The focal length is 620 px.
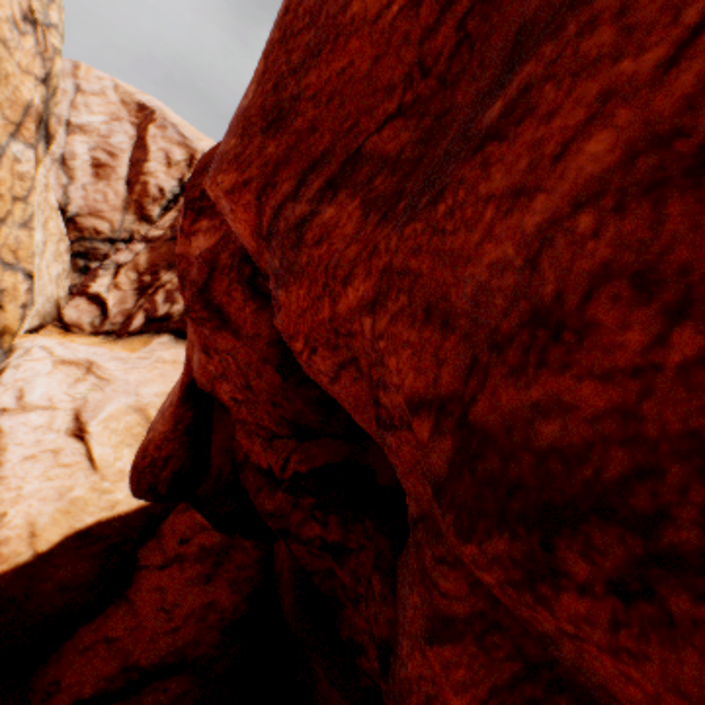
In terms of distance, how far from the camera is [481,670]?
2.83 m

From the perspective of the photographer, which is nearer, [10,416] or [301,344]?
[301,344]

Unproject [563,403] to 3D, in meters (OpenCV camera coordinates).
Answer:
(0.58, 0.13, 1.70)

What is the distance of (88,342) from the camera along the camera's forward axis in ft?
80.5

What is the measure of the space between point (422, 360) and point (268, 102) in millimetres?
2239

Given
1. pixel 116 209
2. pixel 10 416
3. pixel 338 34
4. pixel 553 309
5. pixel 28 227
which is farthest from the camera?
pixel 116 209

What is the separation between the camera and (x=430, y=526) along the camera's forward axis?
10.5ft

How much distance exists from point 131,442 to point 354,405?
755 inches

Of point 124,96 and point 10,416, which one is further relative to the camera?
point 124,96

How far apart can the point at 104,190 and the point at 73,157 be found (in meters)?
3.59

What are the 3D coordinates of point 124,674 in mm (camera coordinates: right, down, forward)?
(-5649, 7929, 17230)

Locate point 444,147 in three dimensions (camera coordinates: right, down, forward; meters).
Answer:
(0.40, -0.89, 2.57)

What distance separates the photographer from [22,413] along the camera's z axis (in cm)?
2008

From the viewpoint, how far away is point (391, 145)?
9.84 ft

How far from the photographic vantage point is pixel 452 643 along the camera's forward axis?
2977mm

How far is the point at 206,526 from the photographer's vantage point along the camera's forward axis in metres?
19.8

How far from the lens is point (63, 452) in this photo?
19.6 meters

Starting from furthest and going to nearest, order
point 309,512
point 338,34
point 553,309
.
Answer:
1. point 309,512
2. point 338,34
3. point 553,309

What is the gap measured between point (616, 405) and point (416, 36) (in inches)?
83.6

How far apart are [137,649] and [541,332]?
18566 mm

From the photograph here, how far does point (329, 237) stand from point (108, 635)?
58.7 ft

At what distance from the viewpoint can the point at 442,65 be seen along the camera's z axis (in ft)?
8.97

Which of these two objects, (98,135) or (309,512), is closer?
(309,512)
